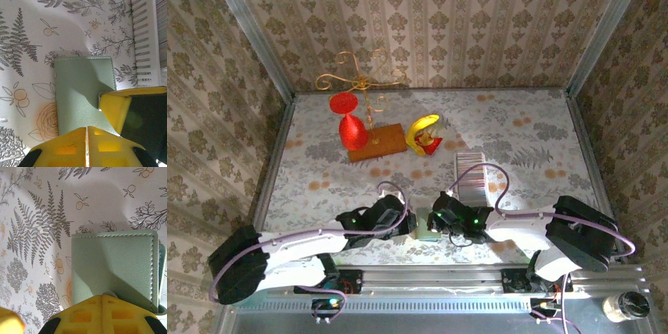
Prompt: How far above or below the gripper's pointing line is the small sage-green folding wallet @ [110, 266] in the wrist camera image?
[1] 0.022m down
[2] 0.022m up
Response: 2

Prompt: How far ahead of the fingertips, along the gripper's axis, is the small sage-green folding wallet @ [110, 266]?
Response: 0.012m

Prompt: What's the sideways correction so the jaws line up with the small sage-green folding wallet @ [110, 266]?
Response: 0.006m to the right

